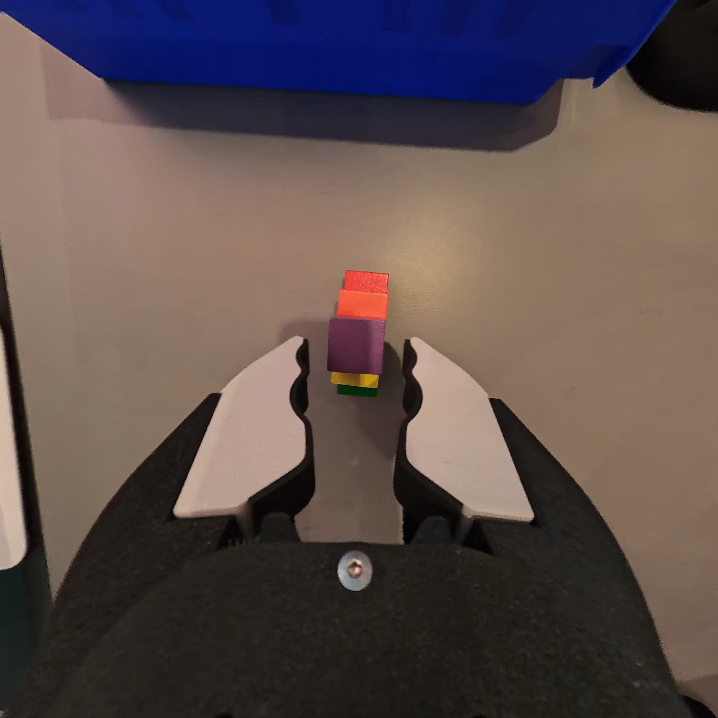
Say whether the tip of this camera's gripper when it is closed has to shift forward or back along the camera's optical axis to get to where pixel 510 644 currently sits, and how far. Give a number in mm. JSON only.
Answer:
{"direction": "back", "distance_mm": 102}

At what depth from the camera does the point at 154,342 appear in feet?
0.707

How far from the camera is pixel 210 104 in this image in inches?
7.34

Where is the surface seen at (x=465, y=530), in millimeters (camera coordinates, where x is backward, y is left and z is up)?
(-64, -22, -36)

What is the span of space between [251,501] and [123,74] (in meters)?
0.257

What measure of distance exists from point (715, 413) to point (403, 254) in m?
0.237

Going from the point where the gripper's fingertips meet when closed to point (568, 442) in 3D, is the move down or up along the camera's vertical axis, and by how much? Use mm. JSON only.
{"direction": "down", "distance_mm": 67}

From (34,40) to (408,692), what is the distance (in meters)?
0.346

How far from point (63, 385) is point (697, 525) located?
0.476 metres

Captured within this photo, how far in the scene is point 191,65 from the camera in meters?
0.164

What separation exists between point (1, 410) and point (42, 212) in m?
0.149

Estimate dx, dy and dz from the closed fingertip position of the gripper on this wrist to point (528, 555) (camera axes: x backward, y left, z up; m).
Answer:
(0.089, -0.032, -0.044)

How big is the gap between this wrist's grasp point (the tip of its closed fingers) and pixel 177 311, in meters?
0.145

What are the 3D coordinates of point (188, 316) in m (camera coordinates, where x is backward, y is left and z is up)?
(-0.211, 0.119, 0.030)

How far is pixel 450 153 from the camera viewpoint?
18.5cm

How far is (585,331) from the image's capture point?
0.199 m

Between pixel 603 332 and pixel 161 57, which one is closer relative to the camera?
pixel 161 57

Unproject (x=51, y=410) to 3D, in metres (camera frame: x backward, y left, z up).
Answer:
(-0.229, 0.234, -0.039)

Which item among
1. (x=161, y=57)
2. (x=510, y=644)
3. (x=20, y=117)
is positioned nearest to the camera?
(x=510, y=644)

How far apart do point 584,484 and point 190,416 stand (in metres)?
0.260

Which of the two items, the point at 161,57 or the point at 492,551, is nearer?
the point at 492,551

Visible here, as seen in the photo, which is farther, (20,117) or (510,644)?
(20,117)

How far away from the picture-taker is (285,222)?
197mm

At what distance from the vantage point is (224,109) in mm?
187

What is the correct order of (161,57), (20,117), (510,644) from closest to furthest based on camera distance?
(510,644)
(161,57)
(20,117)

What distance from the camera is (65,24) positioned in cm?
14.1

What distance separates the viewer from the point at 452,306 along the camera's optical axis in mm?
201
